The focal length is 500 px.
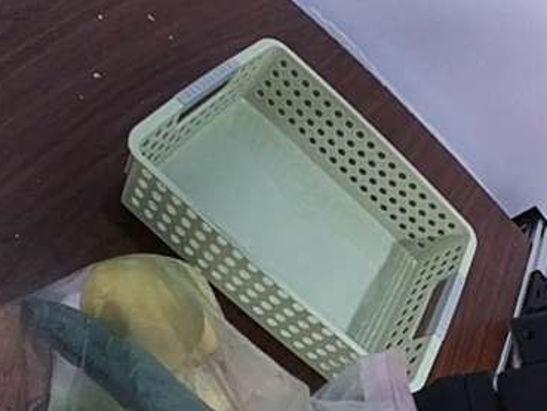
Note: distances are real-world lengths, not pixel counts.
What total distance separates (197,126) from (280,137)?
102 mm

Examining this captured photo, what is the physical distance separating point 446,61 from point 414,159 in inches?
6.34

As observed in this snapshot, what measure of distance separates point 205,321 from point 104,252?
15.1 cm

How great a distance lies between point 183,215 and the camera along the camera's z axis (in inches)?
14.31

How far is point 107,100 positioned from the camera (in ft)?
1.497

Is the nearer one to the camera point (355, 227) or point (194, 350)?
point (194, 350)

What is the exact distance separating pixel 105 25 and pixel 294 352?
0.386 metres

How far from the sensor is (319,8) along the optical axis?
0.710 metres

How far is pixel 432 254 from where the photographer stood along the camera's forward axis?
0.503 meters

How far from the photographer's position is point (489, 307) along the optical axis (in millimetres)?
568

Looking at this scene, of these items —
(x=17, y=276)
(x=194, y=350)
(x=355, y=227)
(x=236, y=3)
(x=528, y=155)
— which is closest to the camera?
(x=194, y=350)

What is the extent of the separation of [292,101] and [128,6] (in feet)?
0.730

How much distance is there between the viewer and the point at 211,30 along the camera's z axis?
22.34 inches

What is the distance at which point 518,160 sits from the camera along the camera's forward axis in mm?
693

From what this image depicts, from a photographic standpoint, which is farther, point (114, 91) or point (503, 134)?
point (503, 134)

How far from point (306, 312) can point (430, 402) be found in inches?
8.81

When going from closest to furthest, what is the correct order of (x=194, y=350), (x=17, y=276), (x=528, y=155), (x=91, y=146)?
1. (x=194, y=350)
2. (x=17, y=276)
3. (x=91, y=146)
4. (x=528, y=155)

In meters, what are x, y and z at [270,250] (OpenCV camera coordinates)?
(-0.003, 0.041, 0.458)

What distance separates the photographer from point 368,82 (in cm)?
66.4

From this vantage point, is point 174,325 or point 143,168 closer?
point 174,325

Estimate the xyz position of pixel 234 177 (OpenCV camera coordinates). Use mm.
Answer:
(-37, -27, 478)

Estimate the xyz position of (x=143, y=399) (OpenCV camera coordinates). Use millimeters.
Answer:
(-67, 94, 230)

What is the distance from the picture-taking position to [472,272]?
1.907 ft
